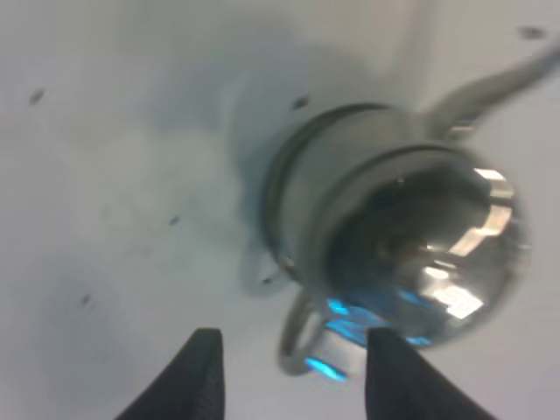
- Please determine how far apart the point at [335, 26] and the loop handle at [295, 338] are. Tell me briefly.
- ~15.9cm
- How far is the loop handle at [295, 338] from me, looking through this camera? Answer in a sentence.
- That's 28.5cm.
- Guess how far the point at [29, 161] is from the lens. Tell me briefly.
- About 25.0cm from the camera.
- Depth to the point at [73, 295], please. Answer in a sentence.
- The camera is 26.9cm from the point at [73, 295].
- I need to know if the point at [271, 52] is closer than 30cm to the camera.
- yes
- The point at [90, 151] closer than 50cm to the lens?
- yes
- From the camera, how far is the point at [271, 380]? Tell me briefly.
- About 29.0cm from the camera.
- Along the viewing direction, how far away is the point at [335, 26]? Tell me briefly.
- Somewhere near 24.5cm.
